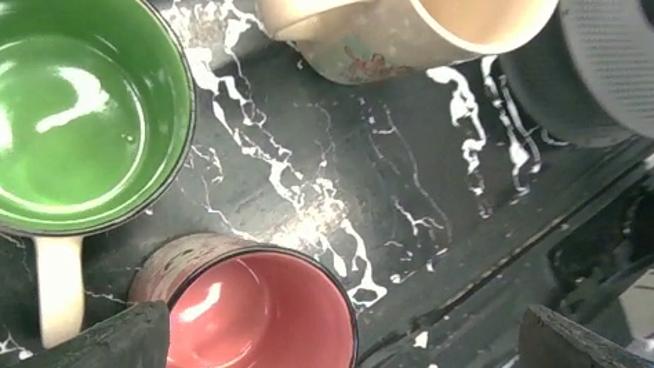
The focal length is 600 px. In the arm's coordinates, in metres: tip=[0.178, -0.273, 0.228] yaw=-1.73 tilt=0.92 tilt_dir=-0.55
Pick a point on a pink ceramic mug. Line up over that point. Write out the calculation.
Pink ceramic mug: pixel (257, 346)
Going straight down, the gripper lands at: (180, 264)
Gap right in the image ~ 0.039 m
Gap up in the image ~ -0.047 m
Image right, in the arm's axes = (cos(yaw), sin(yaw)) = (cos(-1.73), sin(-1.73)) = (-0.159, -0.987)
Image up, in the arm's axes = (-sin(yaw), cos(yaw)) = (0.987, -0.159)
Move = gap right * image right + gap up * image up = 0.039 * (-0.159, -0.987) + (-0.047) * (0.987, -0.159) = (-0.053, -0.031) m
Goal = tip + move = (0.178, -0.273) + (-0.053, -0.031) = (0.125, -0.304) m
Length of the move = sqrt((-0.053)**2 + (-0.031)**2) = 0.061 m
Lined up before moving (within 0.02 m)? 0.061 >= 0.02, so no
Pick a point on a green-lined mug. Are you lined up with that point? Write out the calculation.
Green-lined mug: pixel (39, 91)
Going straight down, the gripper lands at: (180, 264)
Gap right in the image ~ -0.070 m
Gap up in the image ~ 0.088 m
Image right, in the arm's axes = (cos(yaw), sin(yaw)) = (cos(-1.73), sin(-1.73)) = (-0.159, -0.987)
Image up, in the arm's axes = (-sin(yaw), cos(yaw)) = (0.987, -0.159)
Move = gap right * image right + gap up * image up = -0.070 * (-0.159, -0.987) + 0.088 * (0.987, -0.159) = (0.098, 0.055) m
Goal = tip + move = (0.178, -0.273) + (0.098, 0.055) = (0.276, -0.218) m
Length of the move = sqrt(0.098**2 + 0.055**2) = 0.112 m
Lined up (within 0.02 m)? 0.112 >= 0.02, so no
